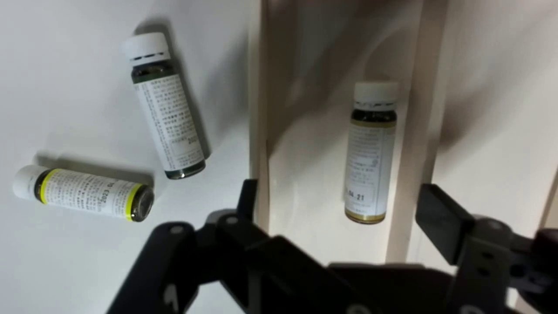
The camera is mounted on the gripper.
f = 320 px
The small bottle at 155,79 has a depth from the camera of 16.4 centimetres.
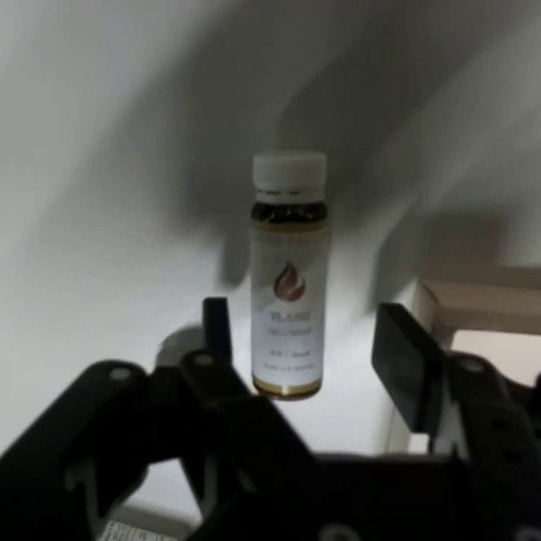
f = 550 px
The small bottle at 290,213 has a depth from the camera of 15.6 centimetres.
